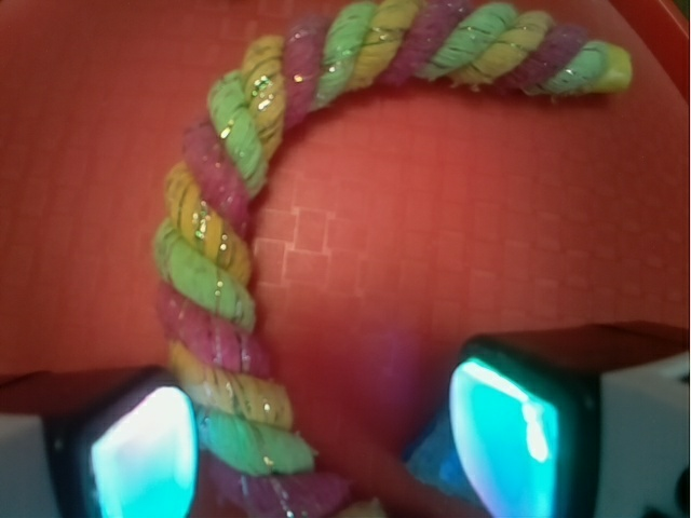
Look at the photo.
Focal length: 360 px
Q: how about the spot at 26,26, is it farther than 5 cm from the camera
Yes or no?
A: Yes.
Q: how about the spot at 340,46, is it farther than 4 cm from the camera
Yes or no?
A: Yes.
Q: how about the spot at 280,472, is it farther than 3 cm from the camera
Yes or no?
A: Yes.
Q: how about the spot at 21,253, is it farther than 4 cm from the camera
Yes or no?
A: Yes.
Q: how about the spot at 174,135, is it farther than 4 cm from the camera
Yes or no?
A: Yes.
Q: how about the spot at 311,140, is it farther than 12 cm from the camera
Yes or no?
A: No.
